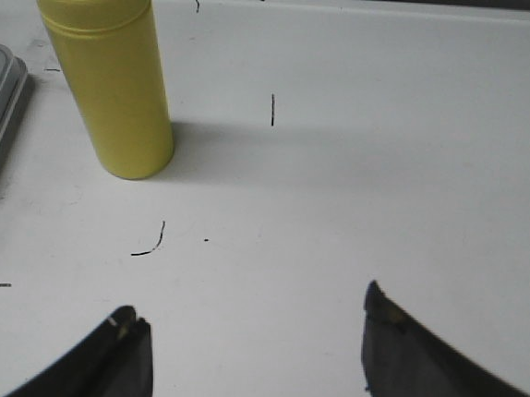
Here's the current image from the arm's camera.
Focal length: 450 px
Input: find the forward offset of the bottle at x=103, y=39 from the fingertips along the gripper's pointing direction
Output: 0.169 m in the pointing direction.
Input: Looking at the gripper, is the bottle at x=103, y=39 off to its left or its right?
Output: I'm going with left.
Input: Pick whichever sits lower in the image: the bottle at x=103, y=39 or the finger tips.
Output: In the image, the finger tips appear lower than the bottle at x=103, y=39.
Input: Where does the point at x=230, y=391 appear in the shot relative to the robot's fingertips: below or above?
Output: The point at x=230, y=391 appears below the robot's fingertips in the shot.
